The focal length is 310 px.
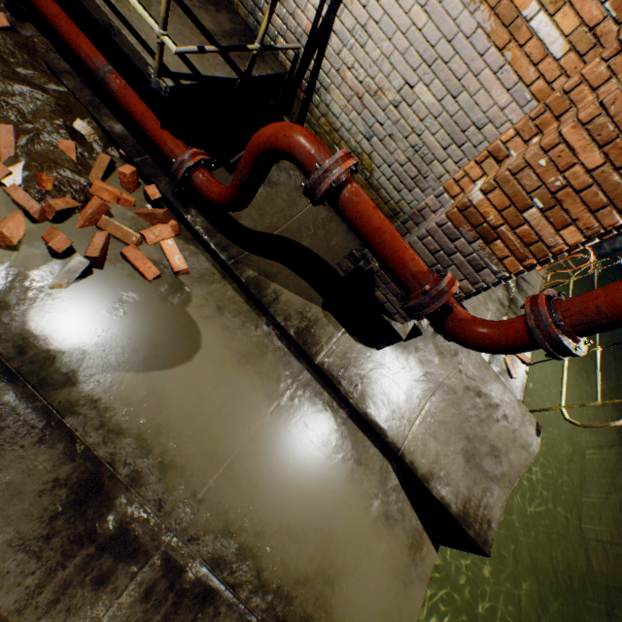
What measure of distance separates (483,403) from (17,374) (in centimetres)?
427

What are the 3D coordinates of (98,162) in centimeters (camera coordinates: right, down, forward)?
(-182, -127, 267)

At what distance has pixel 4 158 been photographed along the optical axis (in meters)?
2.37

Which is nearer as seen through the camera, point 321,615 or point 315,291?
point 321,615

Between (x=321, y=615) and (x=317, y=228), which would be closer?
(x=321, y=615)

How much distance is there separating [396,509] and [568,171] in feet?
10.3

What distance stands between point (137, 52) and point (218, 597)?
12.2 feet

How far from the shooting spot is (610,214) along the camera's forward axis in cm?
181

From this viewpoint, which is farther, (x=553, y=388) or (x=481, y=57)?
(x=553, y=388)

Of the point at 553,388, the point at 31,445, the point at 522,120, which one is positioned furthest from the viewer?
the point at 553,388

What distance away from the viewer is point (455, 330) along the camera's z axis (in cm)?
202

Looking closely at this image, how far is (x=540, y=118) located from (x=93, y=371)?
340 cm

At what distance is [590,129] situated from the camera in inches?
65.6

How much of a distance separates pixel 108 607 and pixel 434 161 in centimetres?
385

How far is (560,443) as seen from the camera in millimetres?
13414

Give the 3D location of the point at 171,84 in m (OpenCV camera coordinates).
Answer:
(-1.00, -1.63, 2.24)

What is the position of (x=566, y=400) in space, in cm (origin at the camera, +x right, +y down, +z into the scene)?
(1234, 435, 1504)

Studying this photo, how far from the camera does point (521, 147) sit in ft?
6.84

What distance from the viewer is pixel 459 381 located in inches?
142

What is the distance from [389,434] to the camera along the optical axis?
10.3 ft

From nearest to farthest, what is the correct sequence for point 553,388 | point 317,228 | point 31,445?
point 31,445 → point 317,228 → point 553,388

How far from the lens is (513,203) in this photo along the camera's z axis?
6.71ft

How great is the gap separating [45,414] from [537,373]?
18957 millimetres
